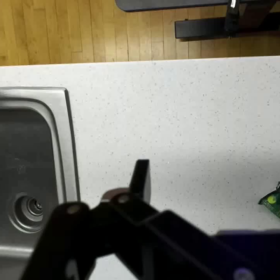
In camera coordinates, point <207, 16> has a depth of 123.4 cm.
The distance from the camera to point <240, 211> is 50.2 cm.
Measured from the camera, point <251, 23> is 103.5 cm away.
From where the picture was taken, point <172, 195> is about 53.1 cm away.
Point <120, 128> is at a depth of 53.3 cm.
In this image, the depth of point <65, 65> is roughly 53.7 cm.
